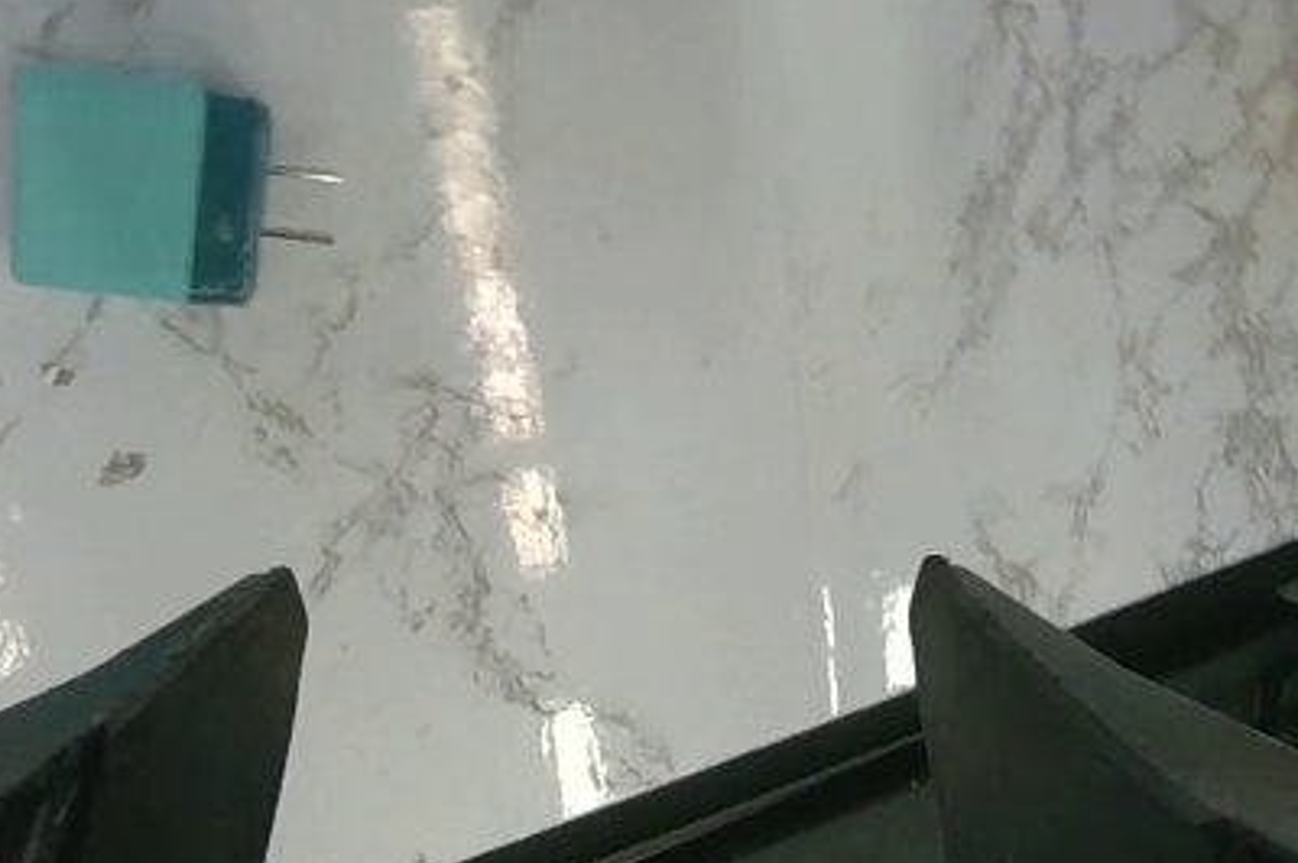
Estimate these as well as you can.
Estimate where the blue cube adapter is relative to the camera in 3D, returning x, y, z in cm with axes x right, y down, z forward. [-8.8, -5.1, 23.3]
